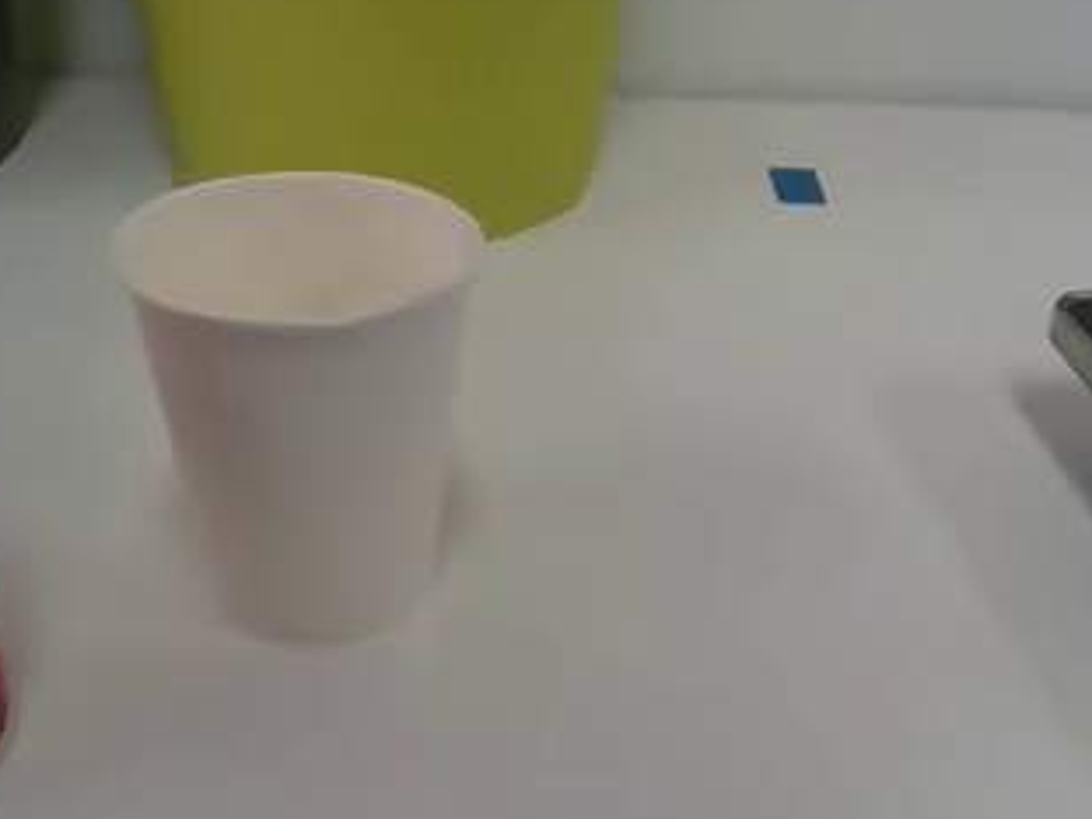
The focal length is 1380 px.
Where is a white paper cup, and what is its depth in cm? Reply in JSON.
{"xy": [309, 372], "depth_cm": 24.8}
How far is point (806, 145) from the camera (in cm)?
57.1
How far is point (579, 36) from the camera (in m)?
0.461
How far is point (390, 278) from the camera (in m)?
0.295
